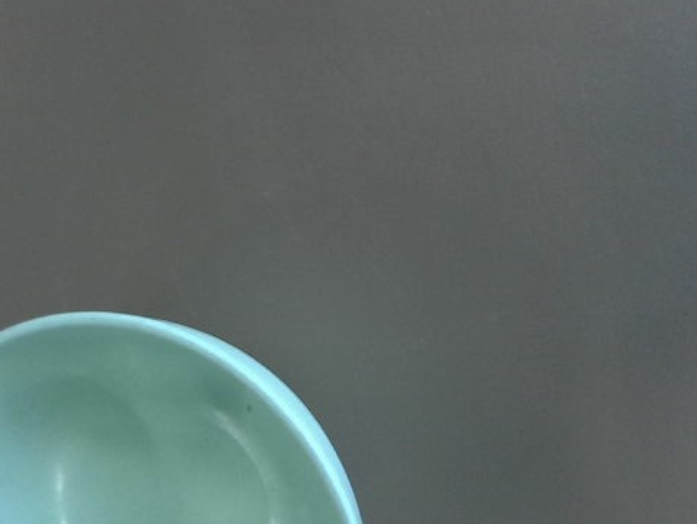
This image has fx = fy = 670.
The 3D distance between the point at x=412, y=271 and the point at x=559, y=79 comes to 0.07 m.
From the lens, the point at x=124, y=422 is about 0.20 m away.
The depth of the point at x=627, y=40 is 0.19 m.
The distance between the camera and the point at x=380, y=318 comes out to 0.20 m.
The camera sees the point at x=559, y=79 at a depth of 0.19 m.
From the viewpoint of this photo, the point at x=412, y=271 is 0.20 m away.
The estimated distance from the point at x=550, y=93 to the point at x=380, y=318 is 0.08 m.
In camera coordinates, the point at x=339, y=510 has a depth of 0.19 m.
